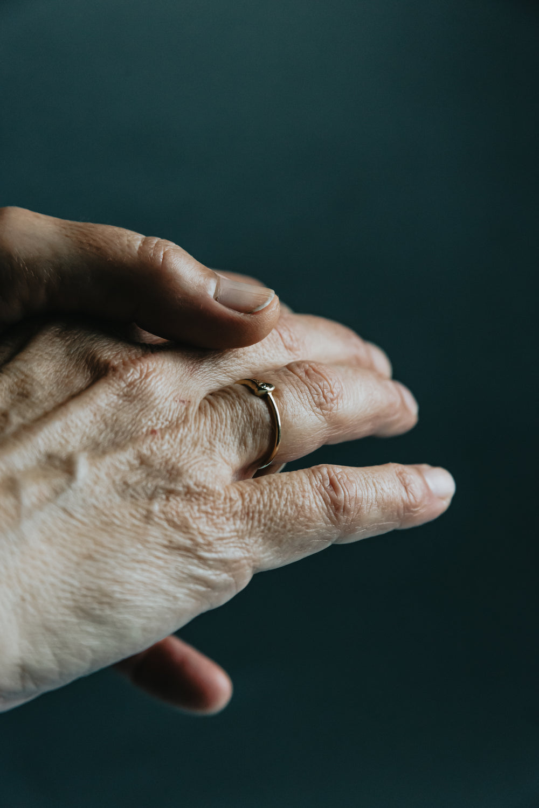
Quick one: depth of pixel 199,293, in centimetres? The camera is 18.7 centimetres from pixel 199,293.
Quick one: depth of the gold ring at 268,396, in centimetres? The camera is 19.4 centimetres from the gold ring at 268,396.
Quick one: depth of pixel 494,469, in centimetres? The camera is 23.3 centimetres from pixel 494,469.
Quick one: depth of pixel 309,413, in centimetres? The camera is 20.0 centimetres from pixel 309,413.
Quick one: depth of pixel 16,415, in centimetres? The camera is 18.2 centimetres from pixel 16,415.
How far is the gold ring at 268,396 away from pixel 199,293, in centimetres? It comes to 2.8 centimetres.
